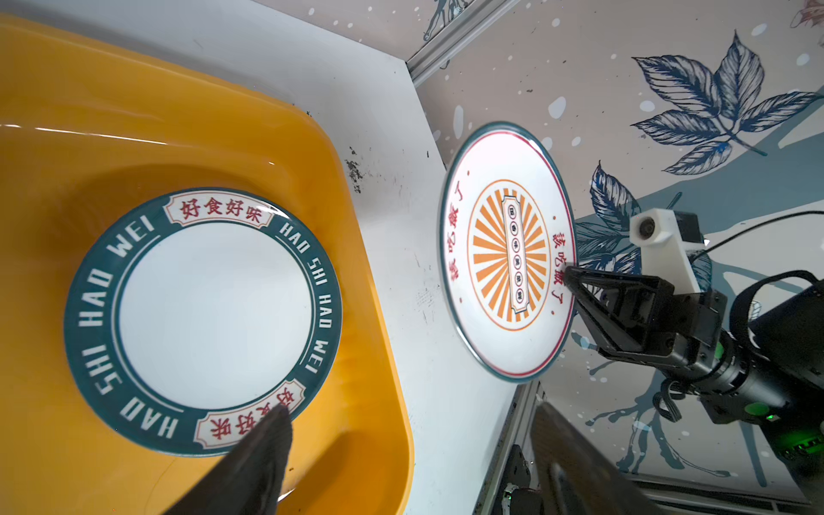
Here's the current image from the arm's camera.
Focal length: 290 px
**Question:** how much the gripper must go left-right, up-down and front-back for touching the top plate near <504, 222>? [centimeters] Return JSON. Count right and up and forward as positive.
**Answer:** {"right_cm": 7.2, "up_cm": 0.7, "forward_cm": 14.3}

